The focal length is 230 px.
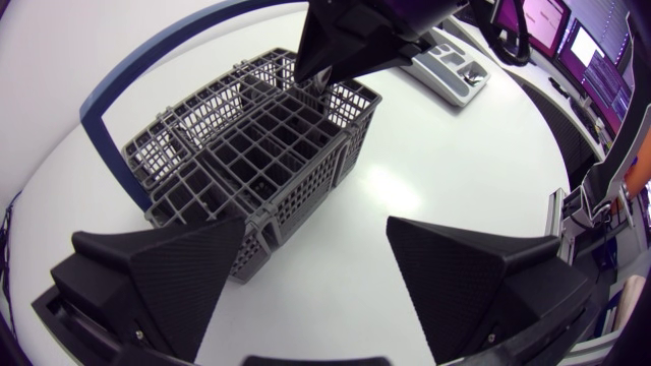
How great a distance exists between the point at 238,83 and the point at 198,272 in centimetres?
19.2

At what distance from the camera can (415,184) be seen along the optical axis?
0.983ft

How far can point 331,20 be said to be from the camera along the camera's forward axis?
11.4 cm

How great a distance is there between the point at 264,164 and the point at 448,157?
303 millimetres

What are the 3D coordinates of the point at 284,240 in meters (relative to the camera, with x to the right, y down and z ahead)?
(-0.034, 0.079, 0.234)

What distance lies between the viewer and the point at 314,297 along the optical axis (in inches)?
8.44

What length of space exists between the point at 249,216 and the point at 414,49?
17.1 cm

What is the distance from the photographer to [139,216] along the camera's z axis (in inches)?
9.57

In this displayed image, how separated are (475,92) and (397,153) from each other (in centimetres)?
29.1

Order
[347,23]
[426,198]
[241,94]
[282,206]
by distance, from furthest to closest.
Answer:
[426,198], [241,94], [282,206], [347,23]

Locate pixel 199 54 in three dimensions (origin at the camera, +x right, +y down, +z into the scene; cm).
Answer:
(-28.4, -27.3, 46.6)

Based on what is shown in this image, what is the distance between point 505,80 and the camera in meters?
0.55

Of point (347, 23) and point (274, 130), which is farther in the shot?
point (274, 130)

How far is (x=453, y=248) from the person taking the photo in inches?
2.41

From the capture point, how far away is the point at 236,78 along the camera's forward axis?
21.7cm

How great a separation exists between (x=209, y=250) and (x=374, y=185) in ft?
0.82

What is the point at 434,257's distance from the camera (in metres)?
0.07

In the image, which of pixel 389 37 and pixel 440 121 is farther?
pixel 440 121

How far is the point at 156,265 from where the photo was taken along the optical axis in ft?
0.16

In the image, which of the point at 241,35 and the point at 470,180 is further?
the point at 241,35

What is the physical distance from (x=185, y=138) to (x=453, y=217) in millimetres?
330

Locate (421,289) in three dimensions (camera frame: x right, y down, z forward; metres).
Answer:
(0.043, 0.050, 0.076)

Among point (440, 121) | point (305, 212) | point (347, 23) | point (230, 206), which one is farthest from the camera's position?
point (440, 121)
